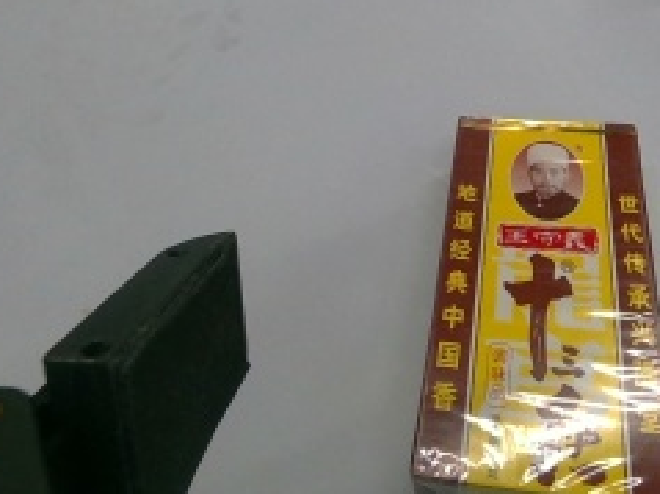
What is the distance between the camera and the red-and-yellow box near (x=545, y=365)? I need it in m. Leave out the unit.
0.142
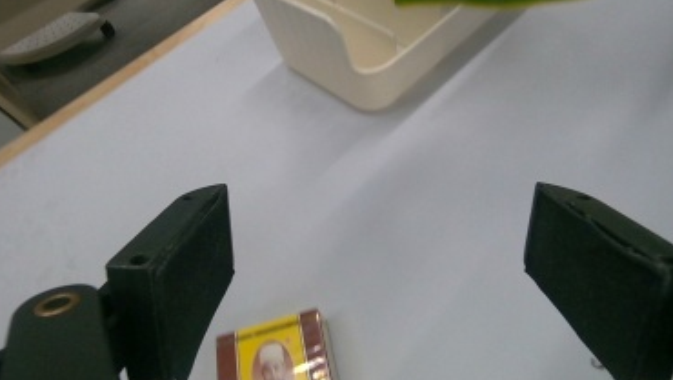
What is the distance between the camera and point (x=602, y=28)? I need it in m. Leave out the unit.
0.324
